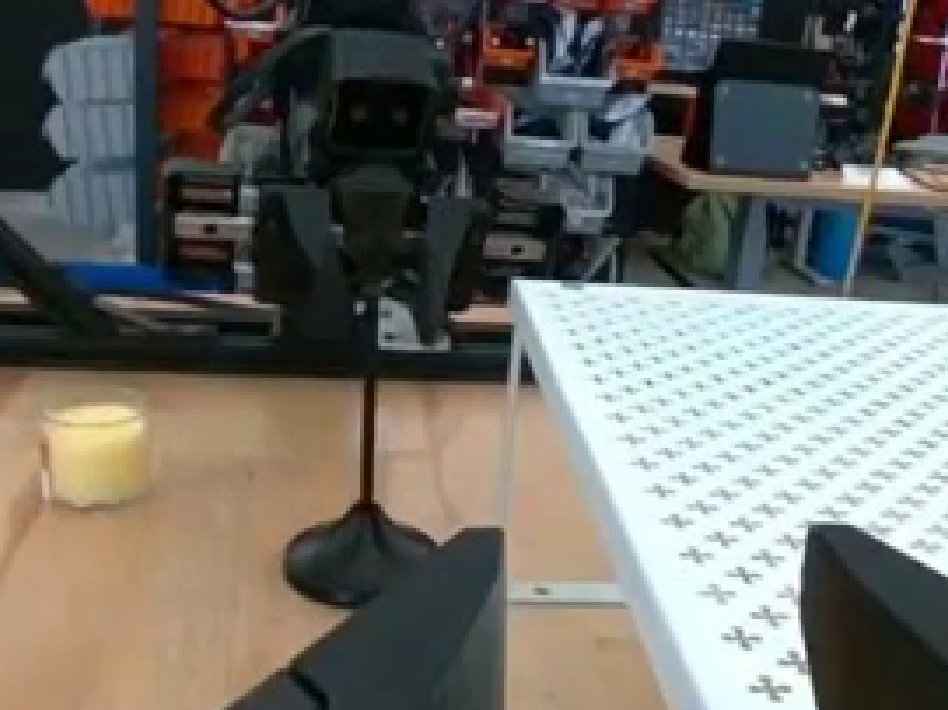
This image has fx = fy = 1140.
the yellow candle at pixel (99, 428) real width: 4 centimeters
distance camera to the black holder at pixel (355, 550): 48 centimeters
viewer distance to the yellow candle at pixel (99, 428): 53 centimeters
